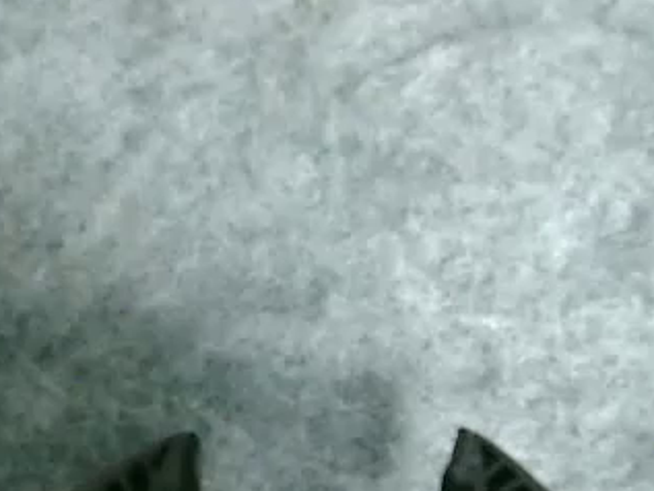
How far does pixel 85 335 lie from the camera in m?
0.133

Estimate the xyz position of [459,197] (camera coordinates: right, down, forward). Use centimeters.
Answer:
(2.0, -0.7, 14.1)

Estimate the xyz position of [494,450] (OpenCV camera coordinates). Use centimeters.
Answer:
(2.1, 2.6, 11.7)

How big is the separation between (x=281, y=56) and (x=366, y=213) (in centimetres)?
2.7

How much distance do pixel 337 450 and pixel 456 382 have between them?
2.0 centimetres

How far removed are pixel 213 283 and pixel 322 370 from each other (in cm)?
2.0

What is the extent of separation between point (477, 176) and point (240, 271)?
3.8 cm

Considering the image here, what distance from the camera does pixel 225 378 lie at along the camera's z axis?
134mm

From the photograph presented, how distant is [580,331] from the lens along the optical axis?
0.140m

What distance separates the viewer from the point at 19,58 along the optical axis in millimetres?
138

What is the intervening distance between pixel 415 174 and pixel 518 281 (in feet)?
0.073

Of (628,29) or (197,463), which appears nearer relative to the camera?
(197,463)

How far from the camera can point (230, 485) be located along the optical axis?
0.132m

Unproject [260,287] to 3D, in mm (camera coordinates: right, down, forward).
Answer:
(-10, 6, 136)

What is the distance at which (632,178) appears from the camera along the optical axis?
144 millimetres

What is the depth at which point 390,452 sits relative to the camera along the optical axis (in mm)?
135

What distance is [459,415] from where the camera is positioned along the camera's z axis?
0.137 metres

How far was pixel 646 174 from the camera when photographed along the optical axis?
5.66 inches

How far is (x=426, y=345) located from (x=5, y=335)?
0.061 meters
